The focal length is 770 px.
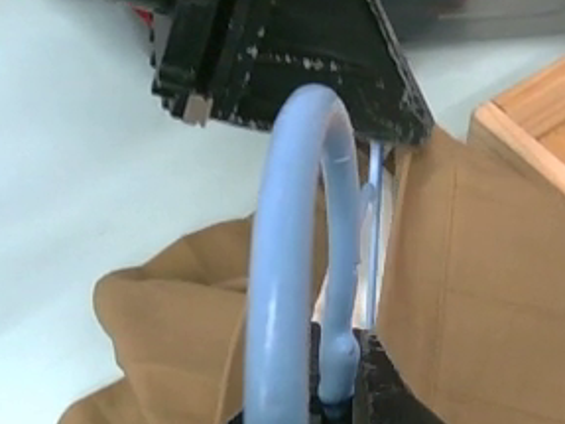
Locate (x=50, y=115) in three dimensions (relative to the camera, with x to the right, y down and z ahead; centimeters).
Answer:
(-16.7, -6.9, 57.7)

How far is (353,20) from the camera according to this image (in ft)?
0.808

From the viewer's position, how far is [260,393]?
0.071 meters

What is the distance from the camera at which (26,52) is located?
623mm

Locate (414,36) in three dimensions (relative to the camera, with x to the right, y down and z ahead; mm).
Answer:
(97, -127, 564)

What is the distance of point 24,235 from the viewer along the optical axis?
1.683 feet

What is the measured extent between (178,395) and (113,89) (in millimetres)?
279

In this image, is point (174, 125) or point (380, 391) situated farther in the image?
point (174, 125)

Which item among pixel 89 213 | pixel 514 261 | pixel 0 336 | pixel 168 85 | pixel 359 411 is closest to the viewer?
pixel 359 411

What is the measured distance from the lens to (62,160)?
1.800 ft

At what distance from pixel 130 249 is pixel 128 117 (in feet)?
0.382

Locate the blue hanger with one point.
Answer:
(294, 235)

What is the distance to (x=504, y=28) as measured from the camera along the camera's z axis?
0.560 metres

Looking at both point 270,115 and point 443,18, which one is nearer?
point 270,115

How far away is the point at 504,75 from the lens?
0.553 metres

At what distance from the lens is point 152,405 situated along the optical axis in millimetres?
383

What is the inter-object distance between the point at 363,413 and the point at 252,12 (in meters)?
0.151

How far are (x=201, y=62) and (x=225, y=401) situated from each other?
0.678 feet
